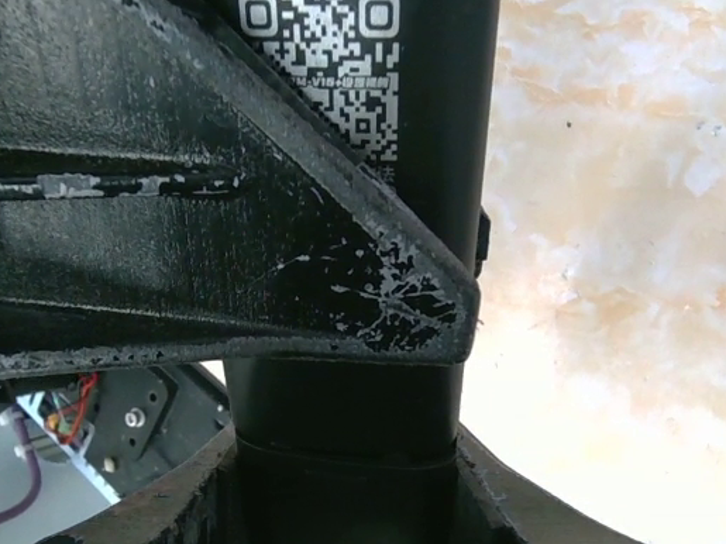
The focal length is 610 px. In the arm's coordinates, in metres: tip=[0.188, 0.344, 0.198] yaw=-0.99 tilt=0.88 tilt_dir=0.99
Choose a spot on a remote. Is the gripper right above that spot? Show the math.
Remote: pixel (346, 540)
Going straight down, the gripper lands at: (510, 352)
Gap right in the picture ≈ 0.018 m (measured in the arm's xy plane; from this camera angle, the point appears left of the landing spot)
Gap up in the picture ≈ -0.012 m
Picture right, in the arm's axes = (cos(yaw), sin(yaw)) = (cos(-0.99), sin(-0.99)) = (0.549, -0.836)
Picture up, in the arm's axes = (-sin(yaw), cos(yaw)) = (0.836, 0.549)
Move = gap right * picture right + gap up * picture up = 0.018 * (0.549, -0.836) + (-0.012) * (0.836, 0.549) = (0.000, -0.022) m
Target = tip + move = (0.188, 0.344) + (0.000, -0.022) = (0.188, 0.322) m
Length of the move = sqrt(0.000^2 + (-0.022)^2) = 0.022 m
Lined up (within 0.02 m)? 0.022 >= 0.02, so no
